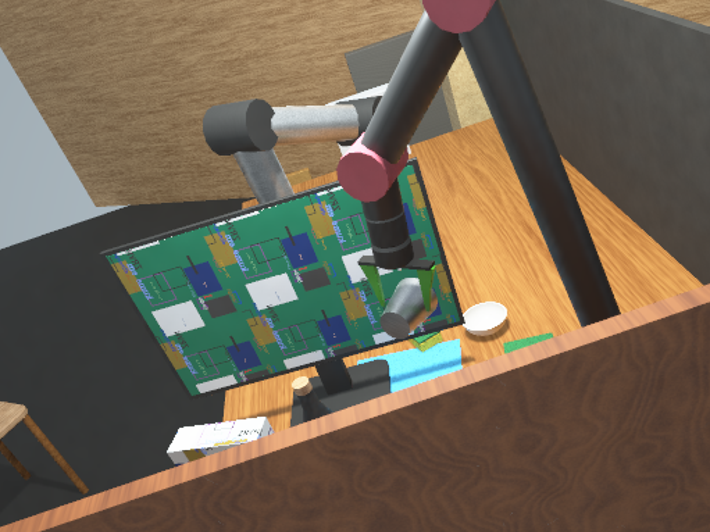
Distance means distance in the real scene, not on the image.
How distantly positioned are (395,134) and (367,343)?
2.102 feet

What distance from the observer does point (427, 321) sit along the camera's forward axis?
1347 mm

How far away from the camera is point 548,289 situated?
1528 mm

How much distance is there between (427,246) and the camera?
126.2cm

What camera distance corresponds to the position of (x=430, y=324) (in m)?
1.350

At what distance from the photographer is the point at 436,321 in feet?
4.420

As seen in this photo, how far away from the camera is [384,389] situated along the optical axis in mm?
1406

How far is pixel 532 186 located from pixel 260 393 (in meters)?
0.966

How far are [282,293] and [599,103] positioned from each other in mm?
917

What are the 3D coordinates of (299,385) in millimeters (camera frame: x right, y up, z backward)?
(-92, -201, -1142)

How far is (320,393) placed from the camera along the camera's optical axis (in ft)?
4.805

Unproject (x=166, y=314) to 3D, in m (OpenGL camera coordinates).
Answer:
(-0.360, -0.094, -1.331)

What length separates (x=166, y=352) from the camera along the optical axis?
137.5 centimetres

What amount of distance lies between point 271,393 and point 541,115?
3.280ft
